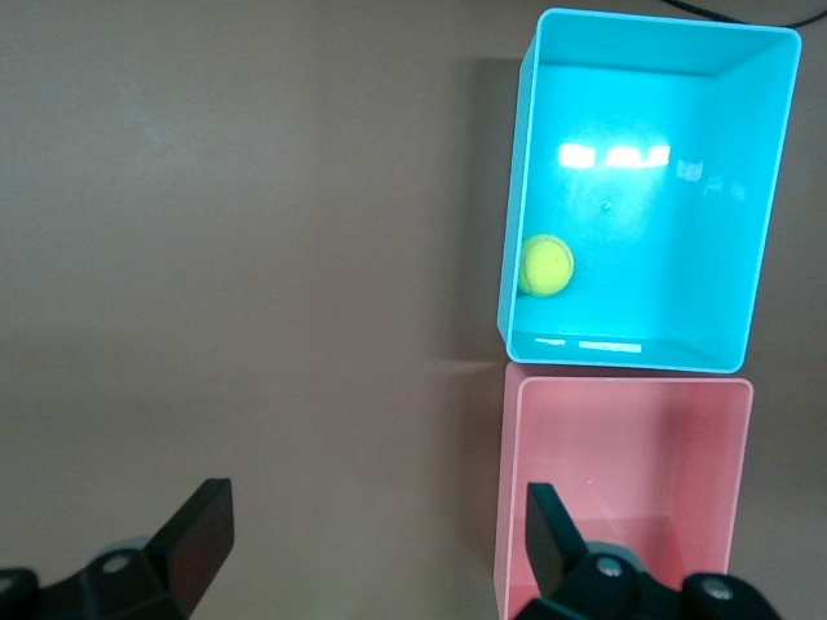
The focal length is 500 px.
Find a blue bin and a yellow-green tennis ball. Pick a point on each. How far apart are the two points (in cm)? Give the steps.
Blue bin: at (650, 129), depth ≈ 55.0 cm
Yellow-green tennis ball: at (547, 258), depth ≈ 52.1 cm
Gap across the image ≈ 19.2 cm
Depth gap = 55.0 − 52.1 = 2.9 cm
Straight-line distance = √(gap across the image² + depth gap²) = √(19.2² + 2.9²) = 19.4 cm
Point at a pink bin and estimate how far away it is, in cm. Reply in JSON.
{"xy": [638, 452], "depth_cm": 60.6}
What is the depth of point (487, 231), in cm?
56.1
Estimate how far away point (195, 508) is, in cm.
13.0
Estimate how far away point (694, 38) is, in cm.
46.7
